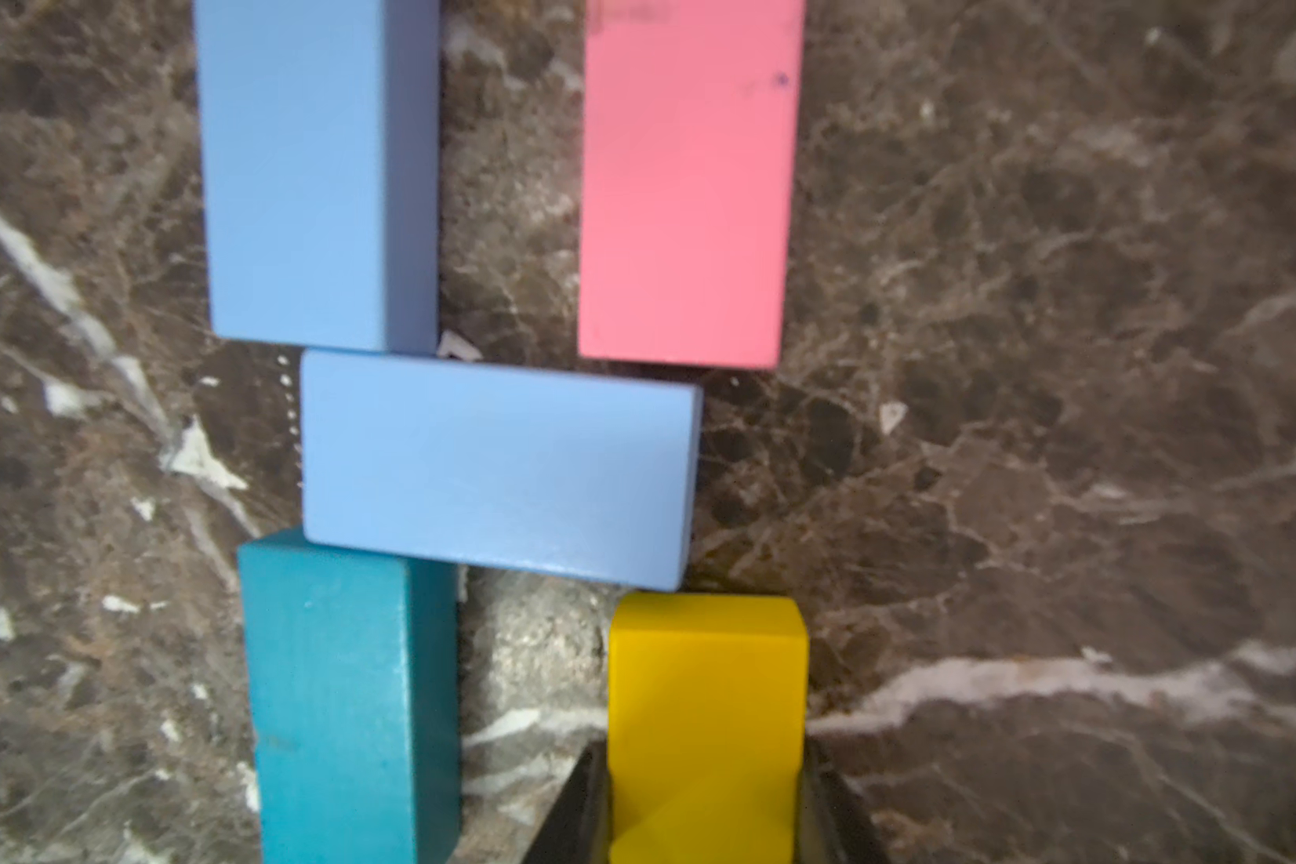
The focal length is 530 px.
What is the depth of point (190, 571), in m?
0.104
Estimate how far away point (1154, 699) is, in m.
0.090
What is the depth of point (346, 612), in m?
0.086
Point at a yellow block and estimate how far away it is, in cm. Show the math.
Pixel: (707, 655)
Opposite edges: (609, 766), (798, 770)
Span in pixels = √((798 − 609)² + (770 − 766)²) = 189 px
True span ≈ 3.0 cm
Distance = focal length × true span ÷ span in pixels = 530 × 3.0 ÷ 189 = 8.4 cm
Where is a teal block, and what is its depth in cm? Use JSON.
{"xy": [352, 641], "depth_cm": 8.7}
